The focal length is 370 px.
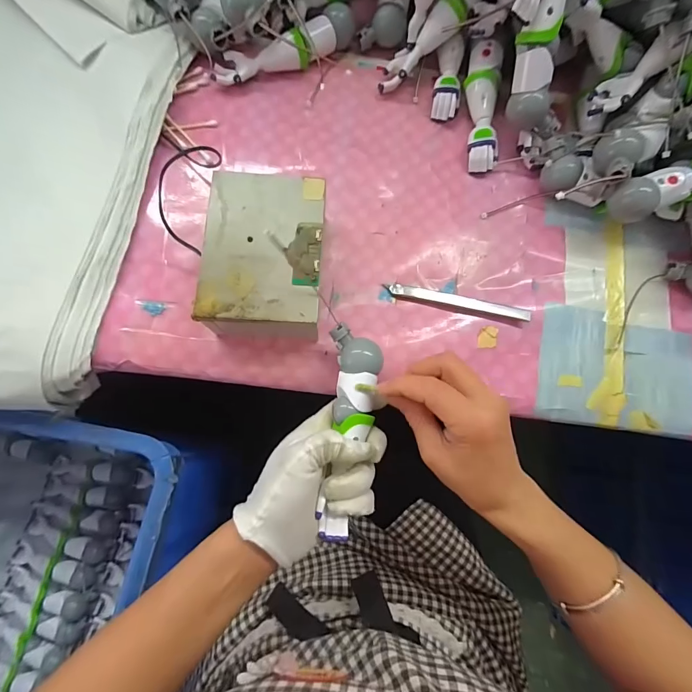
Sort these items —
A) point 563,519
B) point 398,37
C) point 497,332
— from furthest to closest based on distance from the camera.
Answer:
point 398,37 → point 497,332 → point 563,519

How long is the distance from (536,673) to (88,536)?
1100 millimetres

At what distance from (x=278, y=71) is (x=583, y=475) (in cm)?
97.9

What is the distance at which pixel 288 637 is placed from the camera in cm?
34.0

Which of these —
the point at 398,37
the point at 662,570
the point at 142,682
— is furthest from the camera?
the point at 662,570

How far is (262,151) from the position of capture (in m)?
0.368

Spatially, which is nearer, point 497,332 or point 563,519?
point 563,519

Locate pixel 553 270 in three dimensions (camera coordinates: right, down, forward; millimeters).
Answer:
(199, -73, 358)

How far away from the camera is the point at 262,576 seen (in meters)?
0.261

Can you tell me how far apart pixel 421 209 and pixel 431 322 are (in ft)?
0.379

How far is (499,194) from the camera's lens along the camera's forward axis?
0.372 metres

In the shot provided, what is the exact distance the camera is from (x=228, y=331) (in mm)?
328

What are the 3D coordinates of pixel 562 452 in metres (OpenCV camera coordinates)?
(0.525, 0.258, 0.906)

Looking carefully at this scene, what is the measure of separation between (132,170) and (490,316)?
1.166 ft

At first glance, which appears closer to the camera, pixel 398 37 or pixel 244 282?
pixel 244 282

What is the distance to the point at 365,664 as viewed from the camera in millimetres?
233

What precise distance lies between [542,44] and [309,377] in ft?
1.142

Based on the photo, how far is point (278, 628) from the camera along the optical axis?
34.6 cm

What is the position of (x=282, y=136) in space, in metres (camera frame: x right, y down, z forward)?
(-0.063, -0.209, 0.372)

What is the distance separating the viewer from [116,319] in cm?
32.8

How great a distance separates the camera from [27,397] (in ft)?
1.069

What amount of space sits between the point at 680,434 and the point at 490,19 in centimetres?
41.9
